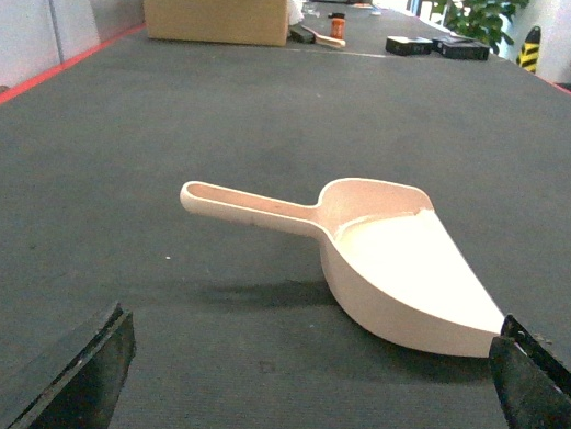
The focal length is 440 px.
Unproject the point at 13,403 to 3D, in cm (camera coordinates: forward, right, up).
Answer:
(6.9, -4.3, -3.0)

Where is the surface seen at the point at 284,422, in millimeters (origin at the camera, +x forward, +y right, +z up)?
(296, -1, -140)

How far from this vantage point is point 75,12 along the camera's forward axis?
125.5cm

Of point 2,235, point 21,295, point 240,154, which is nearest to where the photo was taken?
point 21,295

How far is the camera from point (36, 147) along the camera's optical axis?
2.308 feet

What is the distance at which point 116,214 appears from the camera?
1.701ft

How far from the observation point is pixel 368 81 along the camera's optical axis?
1119 millimetres

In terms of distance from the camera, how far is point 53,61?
1.15 meters

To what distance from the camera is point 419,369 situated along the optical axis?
33.3 centimetres

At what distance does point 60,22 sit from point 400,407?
1295 mm

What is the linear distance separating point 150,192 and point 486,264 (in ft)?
1.34

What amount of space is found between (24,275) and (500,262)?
467mm

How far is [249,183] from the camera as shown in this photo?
0.60 metres

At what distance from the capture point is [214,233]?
19.19 inches

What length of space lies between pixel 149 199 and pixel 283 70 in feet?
2.61

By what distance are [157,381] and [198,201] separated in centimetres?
14.1

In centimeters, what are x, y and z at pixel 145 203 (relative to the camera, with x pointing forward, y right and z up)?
(54.6, -17.5, 1.4)

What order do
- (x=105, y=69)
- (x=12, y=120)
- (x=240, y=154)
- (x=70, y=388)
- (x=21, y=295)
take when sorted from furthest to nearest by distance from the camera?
1. (x=105, y=69)
2. (x=12, y=120)
3. (x=240, y=154)
4. (x=21, y=295)
5. (x=70, y=388)

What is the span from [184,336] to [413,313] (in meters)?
0.18

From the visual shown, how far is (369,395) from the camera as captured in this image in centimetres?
31.5

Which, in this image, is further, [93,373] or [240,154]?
[240,154]

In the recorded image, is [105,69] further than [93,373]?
Yes

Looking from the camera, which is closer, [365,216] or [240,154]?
[365,216]
